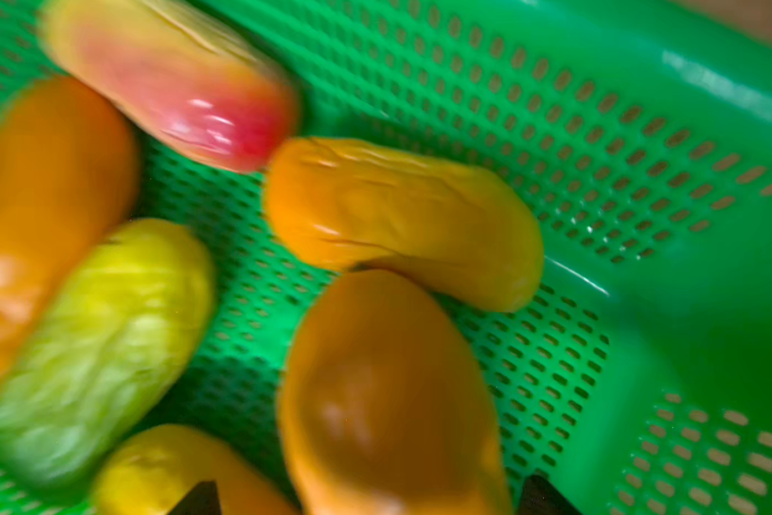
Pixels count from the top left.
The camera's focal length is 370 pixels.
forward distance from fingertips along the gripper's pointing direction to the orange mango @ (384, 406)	0.023 m
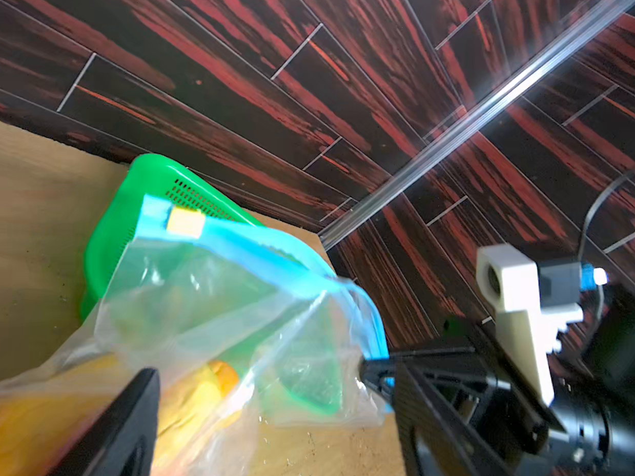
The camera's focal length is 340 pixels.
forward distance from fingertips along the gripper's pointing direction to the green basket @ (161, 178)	0.382 m
